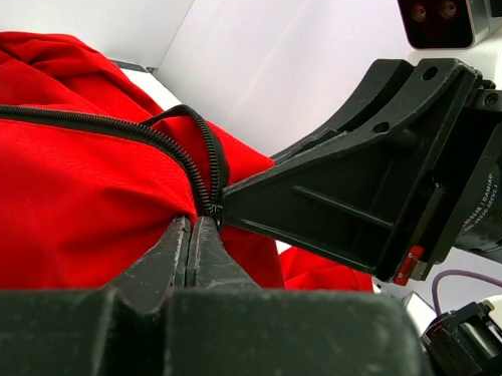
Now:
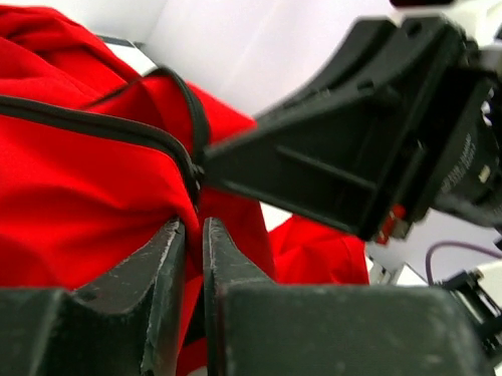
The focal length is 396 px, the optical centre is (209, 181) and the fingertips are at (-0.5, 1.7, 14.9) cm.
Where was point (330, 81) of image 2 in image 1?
[346, 122]
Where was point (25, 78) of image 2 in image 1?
[45, 102]
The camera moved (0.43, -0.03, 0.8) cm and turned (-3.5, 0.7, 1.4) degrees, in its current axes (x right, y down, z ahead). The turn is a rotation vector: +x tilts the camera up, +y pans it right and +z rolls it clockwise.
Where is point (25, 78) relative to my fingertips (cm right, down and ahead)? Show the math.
In image 1: (45, 102)
Lens distortion: small
Without the rotation = (45, 102) rotated by (3.5, -0.7, -1.4) degrees = (35, 80)
Parallax in x = 35 - 25 = 10 px
Pixels from centre = 35 - 209 = -174 px
Depth = (focal length * move right - pixels from centre * move ahead) / parallax = (396 * 0.43 - (-174) * 0.8) / 10 = (170.28 - (-139.2)) / 10 = 309.48 / 10 = 30.9 cm
Right of the camera ~ -14.5 cm
Down from the camera ~ -8.1 cm
From the fingertips = (right, down, depth) - fingertips = (-14.5, -8.1, 30.9) - (-0.5, 1.7, 14.9) = (-14.0, -9.8, 16.0) cm
If I closed now, would that point be between the fingertips? no
